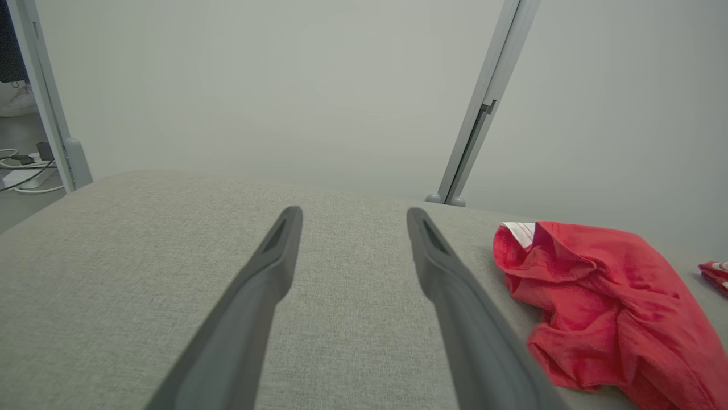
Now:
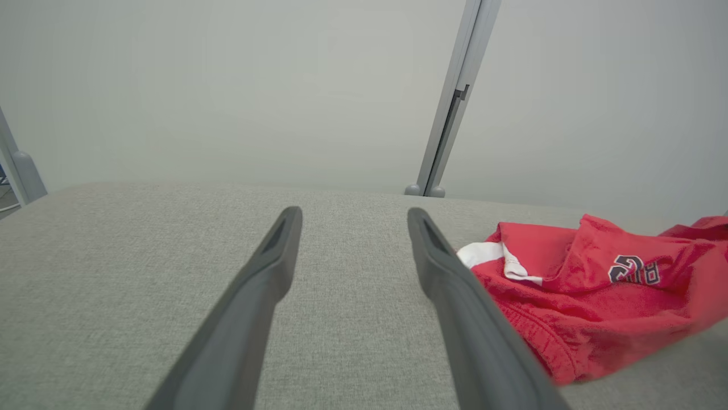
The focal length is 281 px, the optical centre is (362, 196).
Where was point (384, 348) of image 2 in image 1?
[407, 334]
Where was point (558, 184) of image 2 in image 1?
[581, 202]
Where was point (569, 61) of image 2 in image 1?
[597, 82]
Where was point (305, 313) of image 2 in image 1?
[337, 298]
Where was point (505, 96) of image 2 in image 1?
[531, 112]
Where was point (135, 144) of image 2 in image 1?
[177, 138]
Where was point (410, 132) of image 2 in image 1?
[435, 142]
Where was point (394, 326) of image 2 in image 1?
[417, 317]
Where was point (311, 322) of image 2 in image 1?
[342, 306]
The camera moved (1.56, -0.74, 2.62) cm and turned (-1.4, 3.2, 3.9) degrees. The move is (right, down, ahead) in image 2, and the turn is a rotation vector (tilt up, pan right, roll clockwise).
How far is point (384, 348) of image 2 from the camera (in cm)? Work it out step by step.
Same point in image 1: (407, 334)
Lens distortion: small
Without the rotation = (407, 334) rotated by (1.4, -3.2, -3.9) degrees = (399, 322)
Shift in y = 322 − 348 = -26 px
Pixels from centre = 322 − 196 = 126 px
Depth = (focal length × move down − pixels from centre × move ahead) / shift = (281 × (-0.74) − 126 × 2.62) / (-26) = (-207.94 − 330.12) / (-26) = -538.06 / (-26) = 20.7 cm
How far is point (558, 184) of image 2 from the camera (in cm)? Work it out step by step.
Same point in image 1: (581, 202)
Lens distortion: small
Without the rotation = (581, 202) rotated by (1.4, -3.2, -3.9) degrees = (557, 181)
Shift in y = 181 − 184 = -3 px, too small to triangulate
Depth by eye ≈ 77.3 cm
